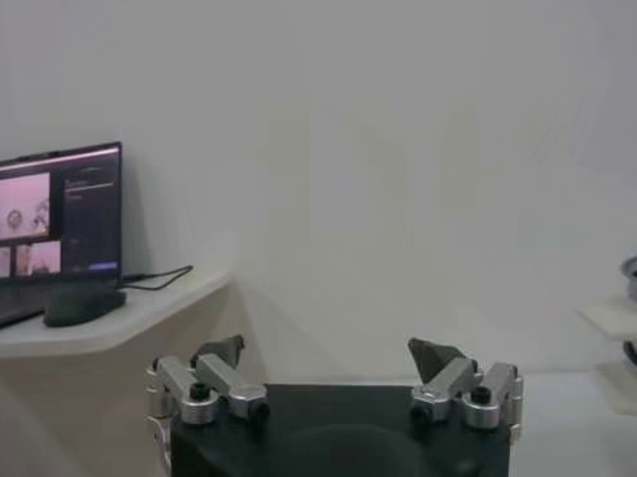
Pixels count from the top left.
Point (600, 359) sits 65 centimeters from the camera.
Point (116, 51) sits 77 centimeters from the camera.
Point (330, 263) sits 72 centimeters from the camera.
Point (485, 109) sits 66 centimeters from the camera.
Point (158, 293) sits 61 centimeters from the camera.
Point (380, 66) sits 69 centimeters from the camera.
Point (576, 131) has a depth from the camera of 64 centimeters.
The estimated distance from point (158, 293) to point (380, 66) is 49 centimeters.
